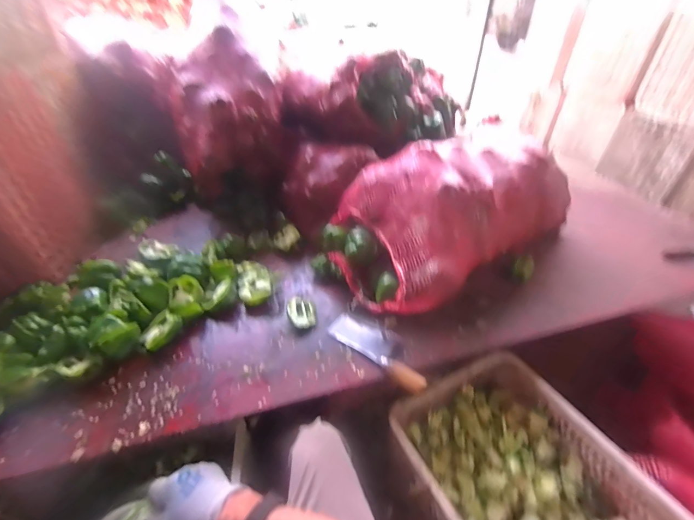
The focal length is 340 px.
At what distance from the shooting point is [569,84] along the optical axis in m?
2.168

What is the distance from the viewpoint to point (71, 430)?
2.299 ft

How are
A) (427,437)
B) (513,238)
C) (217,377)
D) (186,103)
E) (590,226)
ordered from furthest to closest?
(186,103) → (590,226) → (513,238) → (427,437) → (217,377)

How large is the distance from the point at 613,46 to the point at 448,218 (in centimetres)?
185.7

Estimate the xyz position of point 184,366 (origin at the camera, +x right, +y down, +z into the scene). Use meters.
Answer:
(-0.380, 0.250, 0.790)

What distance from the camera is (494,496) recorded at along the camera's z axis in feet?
2.358

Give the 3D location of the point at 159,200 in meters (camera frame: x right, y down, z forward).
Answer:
(-0.921, -0.291, 1.673)

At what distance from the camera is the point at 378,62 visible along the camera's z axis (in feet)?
3.743

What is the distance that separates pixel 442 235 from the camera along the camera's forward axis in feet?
2.682

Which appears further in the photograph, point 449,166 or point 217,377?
point 449,166

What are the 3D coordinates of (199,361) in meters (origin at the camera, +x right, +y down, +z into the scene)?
(-0.344, 0.238, 0.791)

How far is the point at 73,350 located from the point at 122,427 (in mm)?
309

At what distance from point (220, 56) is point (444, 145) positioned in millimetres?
921

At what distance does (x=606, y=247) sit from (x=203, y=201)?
1.563 metres

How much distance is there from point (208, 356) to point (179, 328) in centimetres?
11.2

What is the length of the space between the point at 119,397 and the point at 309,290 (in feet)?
1.671

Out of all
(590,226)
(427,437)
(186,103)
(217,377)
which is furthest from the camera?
(186,103)

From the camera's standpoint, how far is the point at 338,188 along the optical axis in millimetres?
1113

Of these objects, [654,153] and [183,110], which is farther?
[654,153]

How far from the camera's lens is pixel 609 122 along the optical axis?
6.436 ft

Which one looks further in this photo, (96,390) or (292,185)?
(292,185)

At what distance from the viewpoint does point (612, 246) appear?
111.2 cm

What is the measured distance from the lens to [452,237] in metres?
0.820
